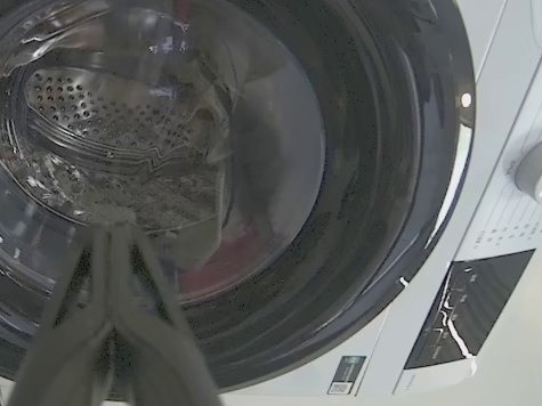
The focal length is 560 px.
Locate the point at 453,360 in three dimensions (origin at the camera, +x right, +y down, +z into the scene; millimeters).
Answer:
(221, 198, 781)

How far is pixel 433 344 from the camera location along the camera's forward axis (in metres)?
0.747

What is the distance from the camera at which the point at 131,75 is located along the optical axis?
460 mm

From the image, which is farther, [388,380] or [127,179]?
[388,380]

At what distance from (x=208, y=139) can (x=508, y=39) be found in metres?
0.262

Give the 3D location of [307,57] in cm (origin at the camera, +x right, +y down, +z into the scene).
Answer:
(2.4, -10.6, 42.5)

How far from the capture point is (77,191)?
52.7cm

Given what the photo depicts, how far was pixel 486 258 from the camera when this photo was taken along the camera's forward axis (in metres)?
0.676

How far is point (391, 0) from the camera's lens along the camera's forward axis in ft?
1.448

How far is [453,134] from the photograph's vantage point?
0.517 m

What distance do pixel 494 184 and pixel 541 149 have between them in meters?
0.049

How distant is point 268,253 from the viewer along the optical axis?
1.753ft

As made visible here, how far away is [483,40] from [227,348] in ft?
1.150

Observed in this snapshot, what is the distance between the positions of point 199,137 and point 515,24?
0.275 metres

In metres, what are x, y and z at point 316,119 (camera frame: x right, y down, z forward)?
(0.033, -0.066, 0.458)

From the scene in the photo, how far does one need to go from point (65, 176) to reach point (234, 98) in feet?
0.604

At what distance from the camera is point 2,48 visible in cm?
41.6

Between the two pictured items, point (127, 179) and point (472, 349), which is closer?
point (127, 179)

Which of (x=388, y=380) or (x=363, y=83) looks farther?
(x=388, y=380)

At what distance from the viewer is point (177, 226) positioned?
55.7 cm

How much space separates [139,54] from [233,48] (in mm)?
77
